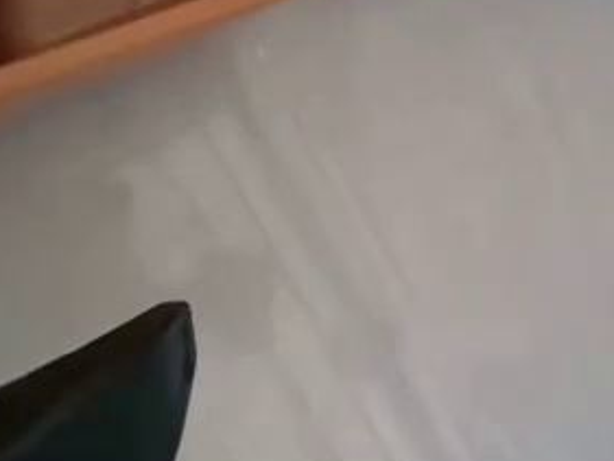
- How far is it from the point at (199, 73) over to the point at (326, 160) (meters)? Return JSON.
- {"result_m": 0.043}
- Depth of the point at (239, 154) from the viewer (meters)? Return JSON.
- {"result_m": 0.200}
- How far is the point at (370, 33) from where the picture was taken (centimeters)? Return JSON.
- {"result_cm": 21.2}
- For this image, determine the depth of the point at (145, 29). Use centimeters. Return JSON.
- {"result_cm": 7.9}
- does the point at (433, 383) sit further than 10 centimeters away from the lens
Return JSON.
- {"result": true}
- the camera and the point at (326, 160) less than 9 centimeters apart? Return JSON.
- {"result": false}
